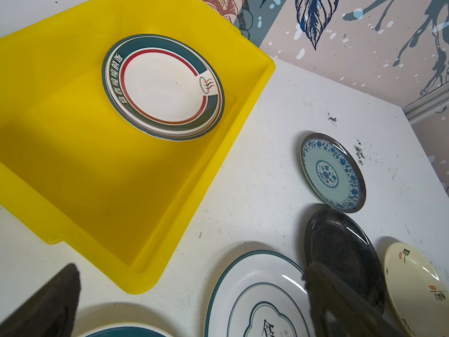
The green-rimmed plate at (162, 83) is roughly 7.6 in across.
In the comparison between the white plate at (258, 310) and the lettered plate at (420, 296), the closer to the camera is the white plate.
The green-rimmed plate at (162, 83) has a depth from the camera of 14.9 in.
